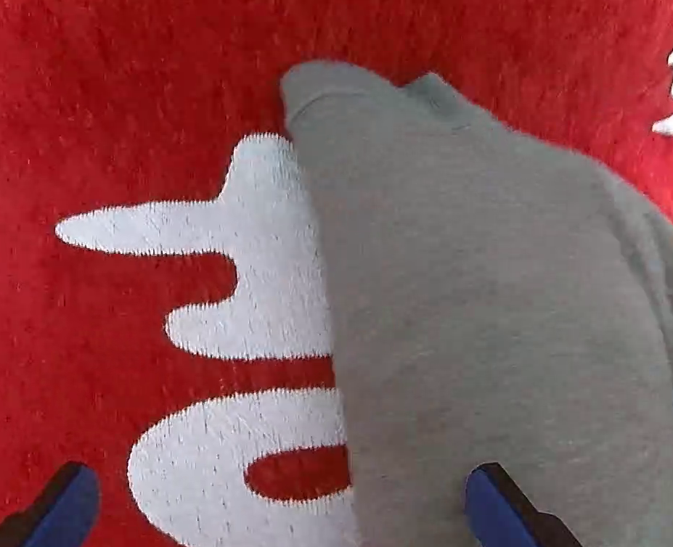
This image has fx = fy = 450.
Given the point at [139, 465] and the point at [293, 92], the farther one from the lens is the point at [293, 92].
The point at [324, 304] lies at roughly 18 cm from the camera.
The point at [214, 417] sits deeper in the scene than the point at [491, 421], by 2 cm.
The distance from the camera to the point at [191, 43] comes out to 17 cm.
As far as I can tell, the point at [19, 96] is 16 cm from the camera.
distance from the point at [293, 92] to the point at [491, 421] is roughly 15 cm
